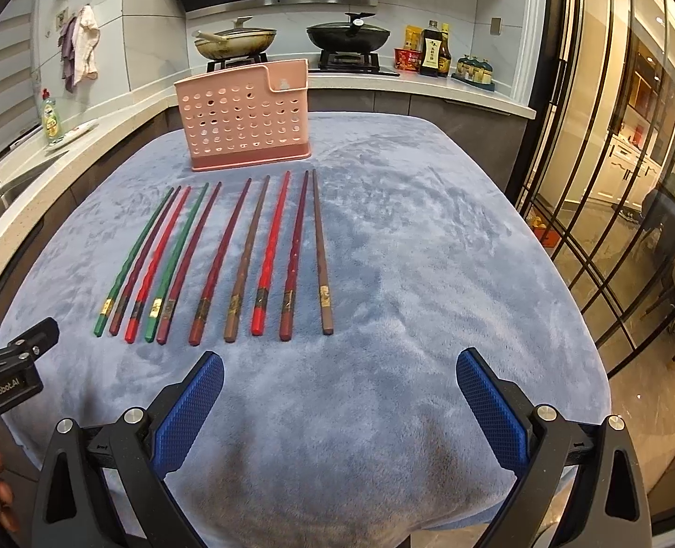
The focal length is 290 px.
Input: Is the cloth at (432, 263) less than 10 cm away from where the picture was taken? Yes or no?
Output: no
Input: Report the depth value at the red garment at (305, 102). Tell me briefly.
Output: I can't answer that: there isn't a red garment in the photo.
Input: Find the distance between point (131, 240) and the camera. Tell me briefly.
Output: Point (131, 240) sits about 27.2 cm away.
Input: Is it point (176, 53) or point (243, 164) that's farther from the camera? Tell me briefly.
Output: Point (176, 53).
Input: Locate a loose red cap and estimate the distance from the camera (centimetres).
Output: I can't answer that: there isn't a loose red cap in the photo.
